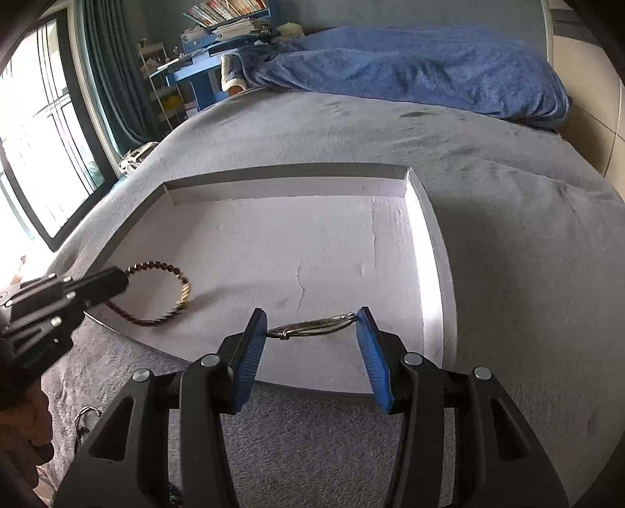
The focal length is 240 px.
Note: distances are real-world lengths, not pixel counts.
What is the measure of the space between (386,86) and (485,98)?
351mm

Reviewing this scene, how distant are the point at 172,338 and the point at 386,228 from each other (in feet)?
0.630

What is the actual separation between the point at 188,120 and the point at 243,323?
681 mm

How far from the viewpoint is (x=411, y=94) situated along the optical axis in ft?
2.033

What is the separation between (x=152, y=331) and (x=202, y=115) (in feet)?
2.191

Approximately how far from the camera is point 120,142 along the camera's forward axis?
1.262 meters

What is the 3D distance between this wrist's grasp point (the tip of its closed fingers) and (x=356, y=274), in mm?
56

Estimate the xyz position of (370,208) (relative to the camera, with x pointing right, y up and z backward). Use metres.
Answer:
(0.056, 0.044, -0.214)

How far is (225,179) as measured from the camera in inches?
9.58

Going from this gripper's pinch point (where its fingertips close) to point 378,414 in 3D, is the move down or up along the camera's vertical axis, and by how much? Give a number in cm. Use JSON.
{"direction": "down", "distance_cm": 4.7}

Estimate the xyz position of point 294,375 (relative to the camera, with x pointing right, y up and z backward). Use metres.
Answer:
(-0.009, -0.068, -0.125)

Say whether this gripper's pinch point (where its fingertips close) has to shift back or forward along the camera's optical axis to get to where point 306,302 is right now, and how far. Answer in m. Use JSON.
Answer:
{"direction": "forward", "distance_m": 0.030}

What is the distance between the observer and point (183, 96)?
1.570 m

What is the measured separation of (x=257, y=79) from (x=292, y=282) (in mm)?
943

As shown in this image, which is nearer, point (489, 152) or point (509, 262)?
point (509, 262)

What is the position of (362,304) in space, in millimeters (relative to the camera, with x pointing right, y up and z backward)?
(34, -31, -152)

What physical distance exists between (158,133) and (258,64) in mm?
1360

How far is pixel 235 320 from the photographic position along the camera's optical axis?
0.156 metres

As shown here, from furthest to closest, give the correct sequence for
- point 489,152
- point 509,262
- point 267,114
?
point 267,114 > point 489,152 > point 509,262

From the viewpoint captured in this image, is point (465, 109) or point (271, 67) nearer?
point (465, 109)

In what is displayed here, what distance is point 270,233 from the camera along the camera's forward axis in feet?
0.692

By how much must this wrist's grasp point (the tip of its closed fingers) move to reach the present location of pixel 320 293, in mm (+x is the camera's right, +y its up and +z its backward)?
(6, 11, -33)

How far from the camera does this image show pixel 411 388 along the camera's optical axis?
6.3cm

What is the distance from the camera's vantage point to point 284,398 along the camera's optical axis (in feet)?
0.381

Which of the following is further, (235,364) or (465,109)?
(465,109)

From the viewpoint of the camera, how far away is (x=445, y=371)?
6.9 cm

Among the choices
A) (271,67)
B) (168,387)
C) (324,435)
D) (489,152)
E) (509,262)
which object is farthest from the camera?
(271,67)
